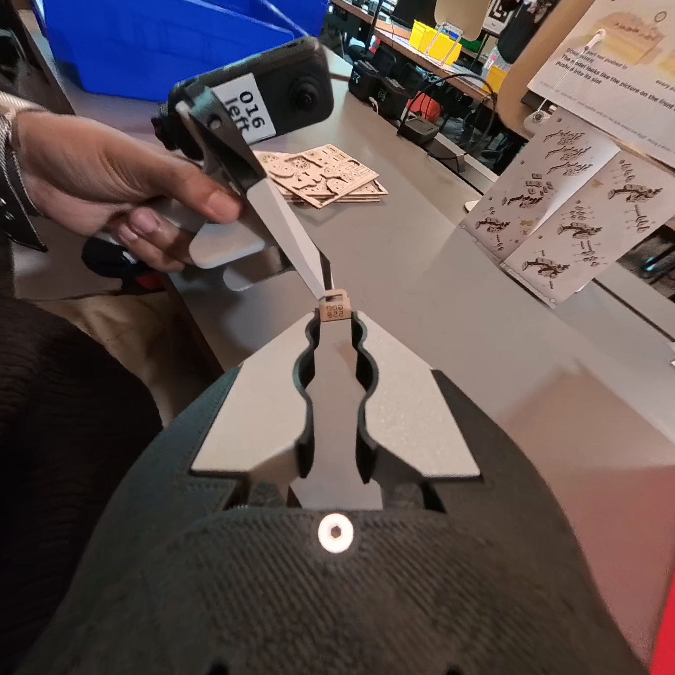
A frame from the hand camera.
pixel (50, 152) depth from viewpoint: 14.7 cm.
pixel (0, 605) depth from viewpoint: 9.7 cm.
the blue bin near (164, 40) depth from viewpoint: 31.6 cm.
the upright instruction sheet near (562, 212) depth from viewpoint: 34.9 cm.
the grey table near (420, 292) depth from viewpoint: 30.4 cm.
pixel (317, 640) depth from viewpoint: 3.9 cm.
